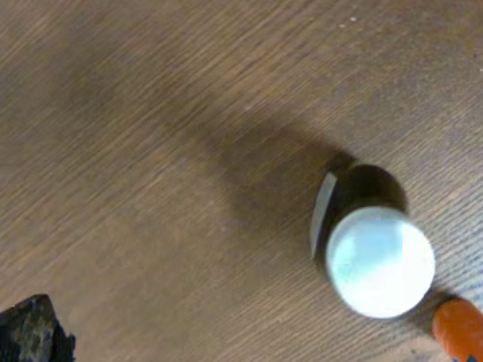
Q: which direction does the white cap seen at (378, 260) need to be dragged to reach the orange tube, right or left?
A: Right.
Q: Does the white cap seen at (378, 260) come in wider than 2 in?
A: No.
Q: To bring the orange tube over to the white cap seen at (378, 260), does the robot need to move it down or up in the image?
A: Up.
